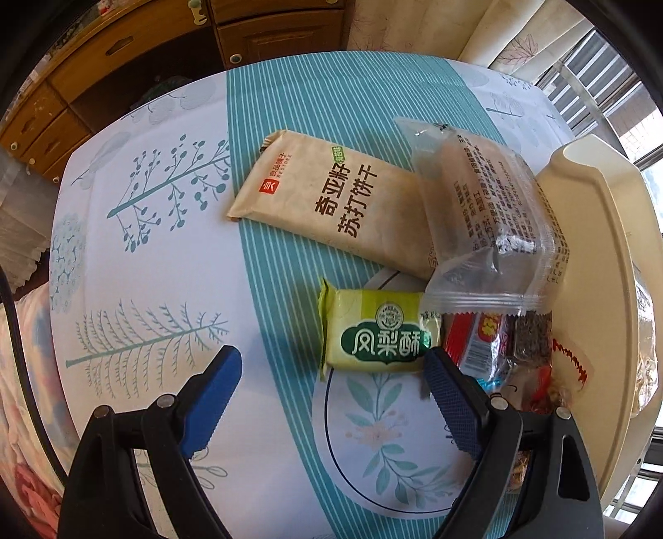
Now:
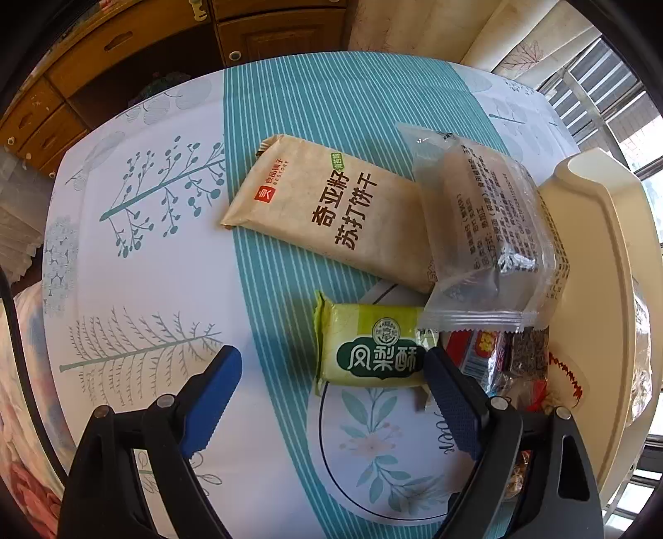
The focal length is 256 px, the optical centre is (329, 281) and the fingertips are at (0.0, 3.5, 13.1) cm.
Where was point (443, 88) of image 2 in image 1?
[440, 84]
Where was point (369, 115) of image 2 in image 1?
[368, 110]
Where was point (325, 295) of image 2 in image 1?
[329, 281]
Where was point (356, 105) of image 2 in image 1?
[356, 101]
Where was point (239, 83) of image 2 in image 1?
[241, 83]
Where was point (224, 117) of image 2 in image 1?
[228, 115]
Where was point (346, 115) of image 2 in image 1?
[346, 111]
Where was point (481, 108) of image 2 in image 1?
[478, 102]
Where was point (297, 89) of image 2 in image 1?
[298, 88]
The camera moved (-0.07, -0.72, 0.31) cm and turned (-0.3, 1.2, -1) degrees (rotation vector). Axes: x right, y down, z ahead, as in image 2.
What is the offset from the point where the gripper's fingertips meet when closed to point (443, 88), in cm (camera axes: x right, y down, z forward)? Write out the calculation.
In image 1: (440, 84)
Lens distortion: too large to triangulate
Depth ≈ 16.9 cm
Right of the camera ≈ 10.5 cm
Down from the camera ≈ -17.9 cm
From the fingertips = (right, down, depth) - fingertips = (10.5, -17.9, 16.9) - (0.0, 3.5, 13.1) = (10.5, -21.4, 3.8) cm
Is that point where the fingertips would close? no
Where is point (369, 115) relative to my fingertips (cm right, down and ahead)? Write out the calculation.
In image 1: (368, 110)
Lens distortion: too large to triangulate
Depth ≈ 15.4 cm
Right of the camera ≈ 2.9 cm
Down from the camera ≈ -11.9 cm
From the fingertips = (right, down, depth) - fingertips = (2.9, -11.9, 15.4) - (0.0, 3.5, 13.1) = (2.9, -15.4, 2.3) cm
Is that point where the fingertips would close? no
